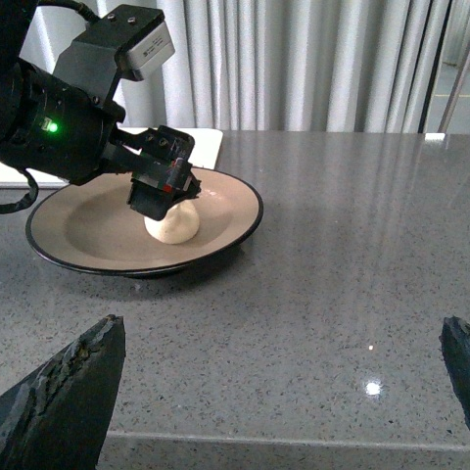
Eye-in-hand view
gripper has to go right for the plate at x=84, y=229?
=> no
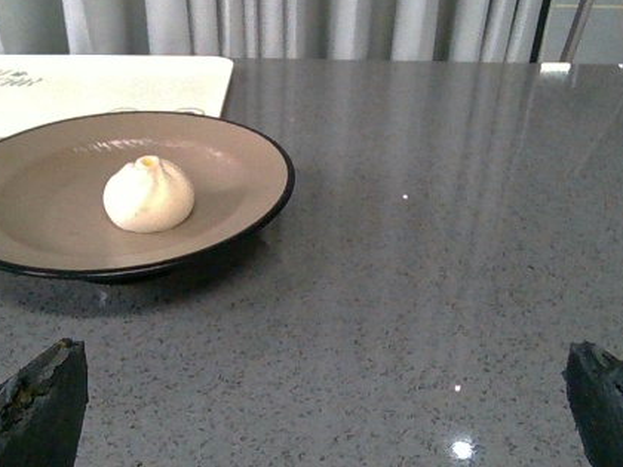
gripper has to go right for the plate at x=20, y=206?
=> no
